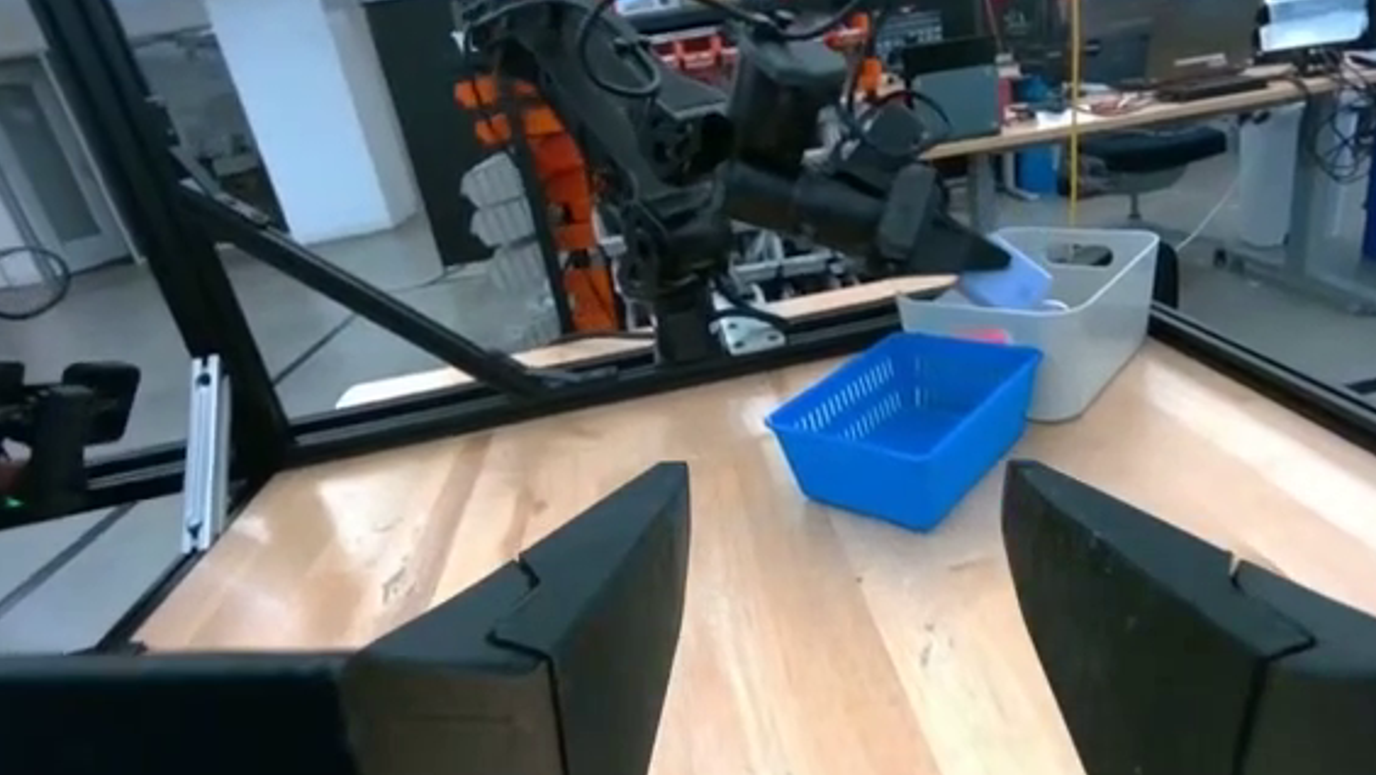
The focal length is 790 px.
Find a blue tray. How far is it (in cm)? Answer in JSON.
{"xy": [897, 430], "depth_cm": 54.2}
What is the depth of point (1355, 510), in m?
0.392
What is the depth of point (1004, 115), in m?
2.422
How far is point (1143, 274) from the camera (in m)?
0.576
